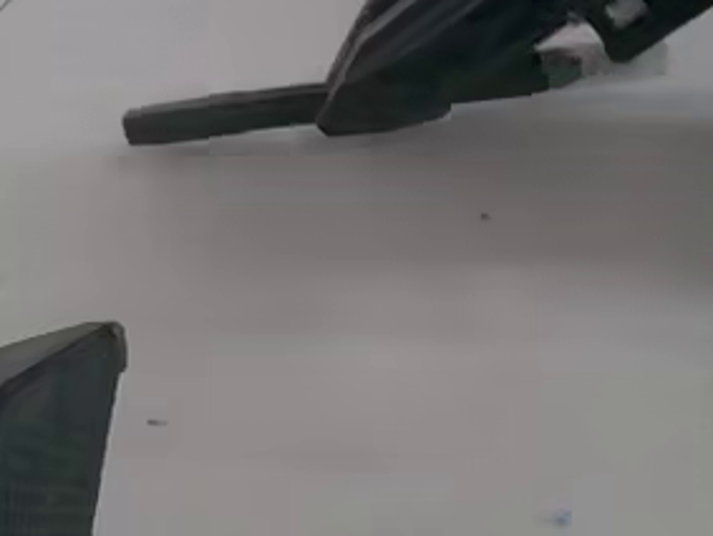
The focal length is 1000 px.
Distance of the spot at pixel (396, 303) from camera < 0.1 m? No.
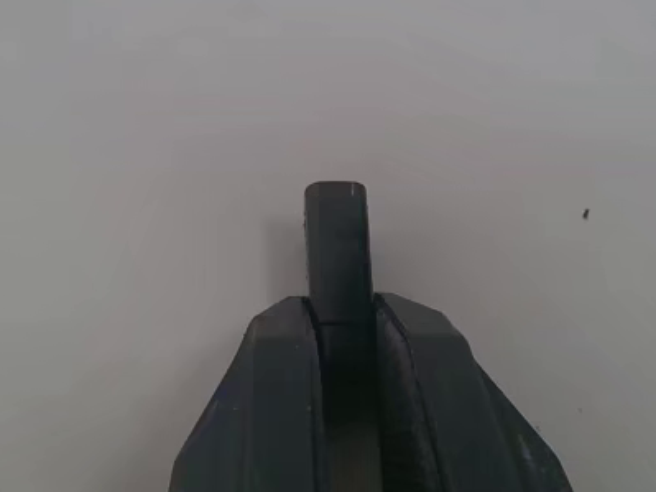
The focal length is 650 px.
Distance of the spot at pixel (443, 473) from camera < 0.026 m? No.
